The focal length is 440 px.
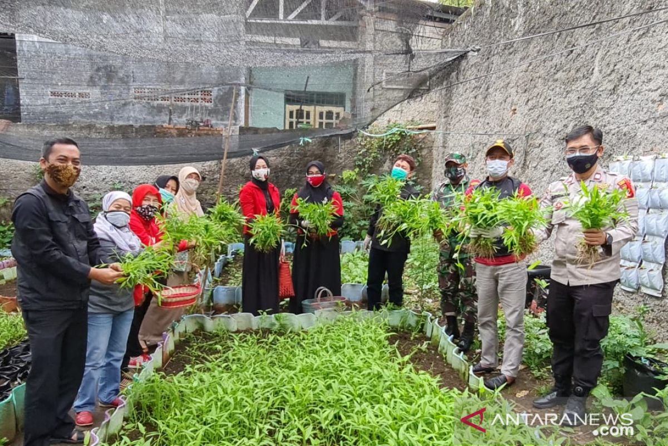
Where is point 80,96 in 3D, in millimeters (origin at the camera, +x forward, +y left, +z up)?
(6039, 3502, 1745)

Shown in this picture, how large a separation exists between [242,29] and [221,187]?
299 centimetres

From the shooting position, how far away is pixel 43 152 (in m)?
2.54

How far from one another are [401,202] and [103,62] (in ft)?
15.3

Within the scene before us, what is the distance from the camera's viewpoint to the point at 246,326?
4.41m

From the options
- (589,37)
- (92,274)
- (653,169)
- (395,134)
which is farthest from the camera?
(395,134)

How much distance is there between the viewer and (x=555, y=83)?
5.05 m

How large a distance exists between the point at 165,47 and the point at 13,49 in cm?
197

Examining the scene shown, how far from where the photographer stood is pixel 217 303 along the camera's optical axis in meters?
5.49

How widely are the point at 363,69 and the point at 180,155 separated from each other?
125 inches

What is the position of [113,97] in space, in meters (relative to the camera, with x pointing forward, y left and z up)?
(6.15, 3.11, 1.77)

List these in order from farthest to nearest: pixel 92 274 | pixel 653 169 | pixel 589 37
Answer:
pixel 589 37 > pixel 653 169 > pixel 92 274

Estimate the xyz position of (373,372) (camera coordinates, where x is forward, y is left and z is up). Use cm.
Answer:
(306, -28, -104)

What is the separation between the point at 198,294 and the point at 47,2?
4.11 m

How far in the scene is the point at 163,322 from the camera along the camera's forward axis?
4.24 m

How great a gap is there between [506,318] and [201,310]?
128 inches

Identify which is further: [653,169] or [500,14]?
[500,14]

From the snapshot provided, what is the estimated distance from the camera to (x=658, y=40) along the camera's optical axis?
3729 millimetres

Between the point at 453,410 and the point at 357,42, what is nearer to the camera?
the point at 453,410

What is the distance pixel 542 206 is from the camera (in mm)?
3168

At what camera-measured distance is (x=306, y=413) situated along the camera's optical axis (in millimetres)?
2740

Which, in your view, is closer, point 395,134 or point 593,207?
point 593,207

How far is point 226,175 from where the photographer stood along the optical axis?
8.50 m
